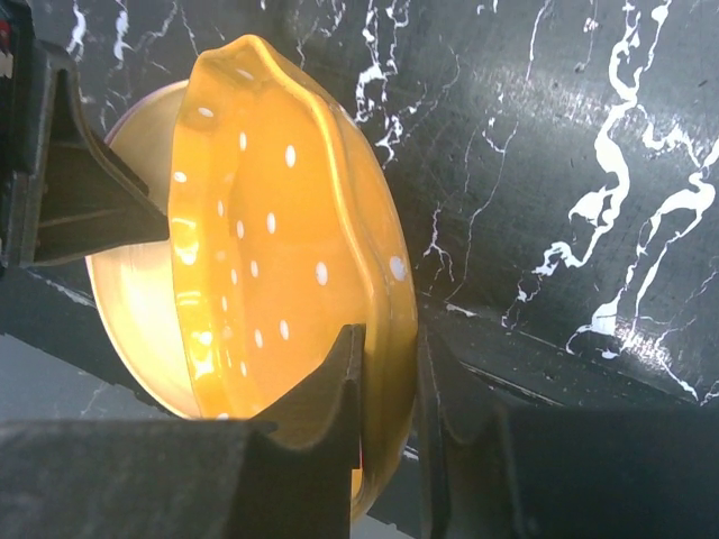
Q1. Identify whichever of the surface at (196, 216) and the surface at (236, 55) lies farther from the camera.
A1. The surface at (196, 216)

Q2. How far do you reckon the surface at (196, 216) is from the surface at (125, 151)?
A2. 0.075 meters

Q3. Which lies at the greater depth: the surface at (45, 384) or the surface at (503, 118)?
A3. The surface at (45, 384)

Q4. how far away is the surface at (125, 151) from the camera in this shot
A4. 0.291 meters

Q5. is the camera less than 0.28 meters away from the surface at (102, 393)
(yes/no)
A5. No

Q6. Length of the straight line joining the surface at (236, 55) and the surface at (45, 384)?
A6. 0.339 meters

Q7. what depth is the surface at (8, 255) at
A7. 0.228 meters

